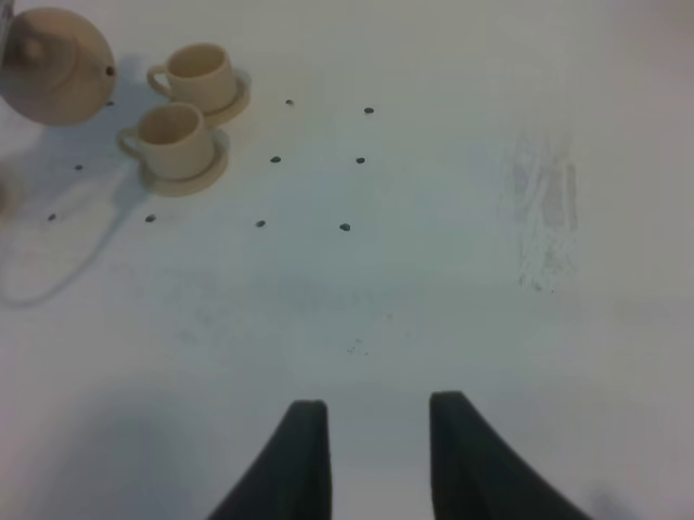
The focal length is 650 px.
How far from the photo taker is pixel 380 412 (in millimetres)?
384

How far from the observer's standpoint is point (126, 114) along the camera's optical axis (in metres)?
0.602

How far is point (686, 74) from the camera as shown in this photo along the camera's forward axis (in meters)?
0.554

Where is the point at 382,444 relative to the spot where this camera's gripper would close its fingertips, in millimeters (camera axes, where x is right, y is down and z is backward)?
(17, 71, -251)

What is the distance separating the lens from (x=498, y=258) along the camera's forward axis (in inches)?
17.65

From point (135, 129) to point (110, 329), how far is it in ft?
0.536

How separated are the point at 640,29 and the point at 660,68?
6.2 cm

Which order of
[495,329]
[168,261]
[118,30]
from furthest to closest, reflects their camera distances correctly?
1. [118,30]
2. [168,261]
3. [495,329]

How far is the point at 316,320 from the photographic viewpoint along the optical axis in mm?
432

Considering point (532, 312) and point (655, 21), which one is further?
point (655, 21)

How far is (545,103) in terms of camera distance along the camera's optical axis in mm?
549

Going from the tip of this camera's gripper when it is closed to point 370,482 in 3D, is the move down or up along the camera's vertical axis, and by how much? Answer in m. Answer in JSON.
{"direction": "down", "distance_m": 0.088}

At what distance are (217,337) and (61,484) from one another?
345 millimetres

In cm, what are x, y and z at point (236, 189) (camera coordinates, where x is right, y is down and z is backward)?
(-8.6, -6.0, -52.4)

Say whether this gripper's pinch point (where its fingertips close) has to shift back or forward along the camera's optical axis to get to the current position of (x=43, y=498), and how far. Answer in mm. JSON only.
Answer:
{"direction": "back", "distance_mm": 33}

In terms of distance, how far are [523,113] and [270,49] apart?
259 mm

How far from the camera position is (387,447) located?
36.8 centimetres

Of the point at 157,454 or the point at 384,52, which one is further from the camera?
the point at 384,52

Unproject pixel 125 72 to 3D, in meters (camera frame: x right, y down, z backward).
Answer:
(-0.215, -0.189, -0.647)

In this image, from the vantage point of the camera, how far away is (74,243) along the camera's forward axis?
1.650 feet

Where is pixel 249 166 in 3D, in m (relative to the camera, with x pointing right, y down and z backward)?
(-0.078, -0.081, -0.539)

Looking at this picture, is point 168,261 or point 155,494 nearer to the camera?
point 155,494

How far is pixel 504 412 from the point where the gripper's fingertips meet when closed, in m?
0.275

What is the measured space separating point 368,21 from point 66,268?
381mm

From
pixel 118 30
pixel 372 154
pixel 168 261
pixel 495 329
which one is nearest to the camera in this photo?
pixel 495 329

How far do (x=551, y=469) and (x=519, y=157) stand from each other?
25.2 cm

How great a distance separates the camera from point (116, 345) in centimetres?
43.6
